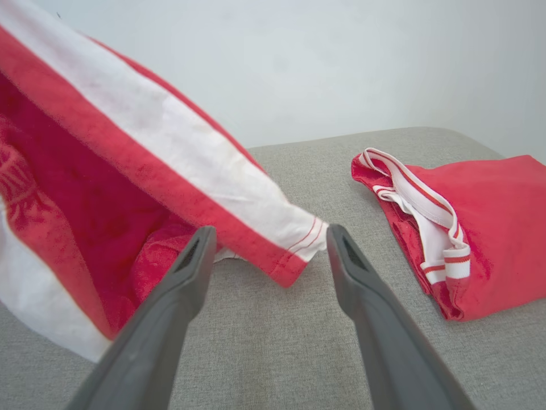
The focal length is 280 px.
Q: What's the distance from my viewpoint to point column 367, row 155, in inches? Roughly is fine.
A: 11 inches
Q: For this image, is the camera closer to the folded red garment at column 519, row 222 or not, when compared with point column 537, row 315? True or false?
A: False
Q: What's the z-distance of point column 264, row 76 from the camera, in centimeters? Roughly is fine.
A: 59 centimeters
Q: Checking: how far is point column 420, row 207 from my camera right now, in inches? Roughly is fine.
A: 9 inches
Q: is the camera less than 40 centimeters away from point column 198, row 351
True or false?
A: True
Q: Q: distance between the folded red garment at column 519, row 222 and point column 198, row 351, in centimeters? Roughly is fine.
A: 26 centimeters
